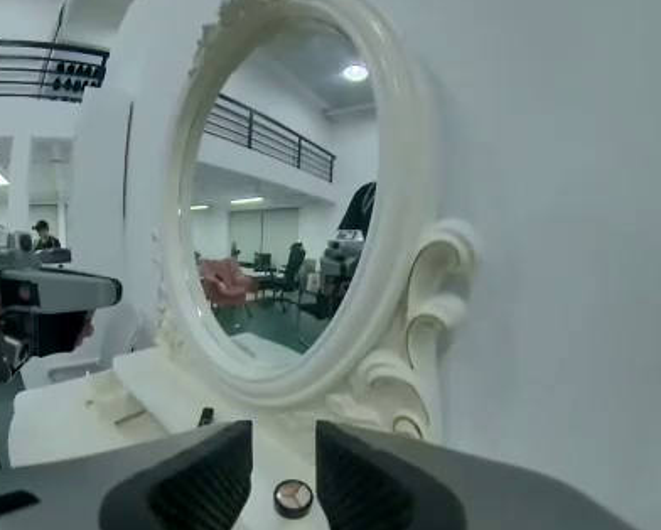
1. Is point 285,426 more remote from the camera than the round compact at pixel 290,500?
Yes.
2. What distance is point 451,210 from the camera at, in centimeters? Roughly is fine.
22 centimeters.
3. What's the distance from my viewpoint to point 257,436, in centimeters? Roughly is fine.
34 centimeters.
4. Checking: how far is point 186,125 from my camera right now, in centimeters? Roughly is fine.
46 centimeters.
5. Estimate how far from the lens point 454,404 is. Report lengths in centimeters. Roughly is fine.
21 centimeters.
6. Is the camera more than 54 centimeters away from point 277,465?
No.
